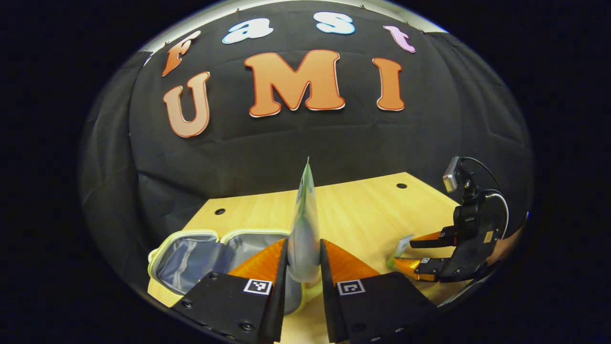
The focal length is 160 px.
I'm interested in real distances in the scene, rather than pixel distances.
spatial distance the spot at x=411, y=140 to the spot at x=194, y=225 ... 113.8 cm.
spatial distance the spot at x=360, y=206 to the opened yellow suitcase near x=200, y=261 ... 59.1 cm.
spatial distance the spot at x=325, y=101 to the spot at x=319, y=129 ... 13.5 cm.
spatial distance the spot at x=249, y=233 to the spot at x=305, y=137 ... 45.4 cm.
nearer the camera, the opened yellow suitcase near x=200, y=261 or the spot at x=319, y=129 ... The opened yellow suitcase near x=200, y=261.
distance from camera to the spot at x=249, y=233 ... 39.1 cm.
